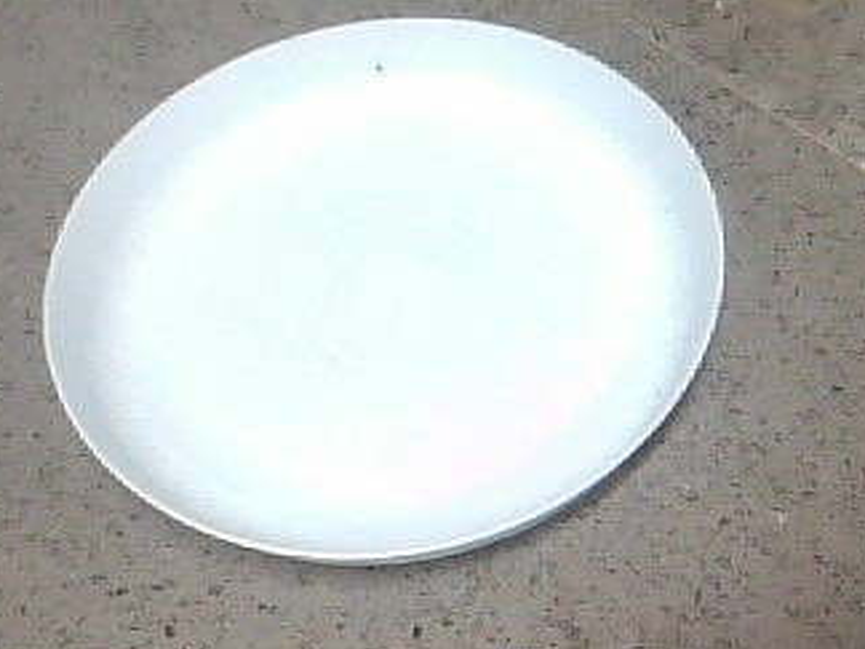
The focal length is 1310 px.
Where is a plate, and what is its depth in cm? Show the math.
Pixel: (385, 287)
Edges: (46, 291), (719, 291)
Apparent span = 719 - 46 = 673 px
Real span ≈ 18.2 cm
Distance = focal length * real span / apparent span = 1310 * 18.2 / 673 = 35.4 cm
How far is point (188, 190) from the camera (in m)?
0.388
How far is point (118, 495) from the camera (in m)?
0.348
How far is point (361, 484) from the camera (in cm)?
34.0
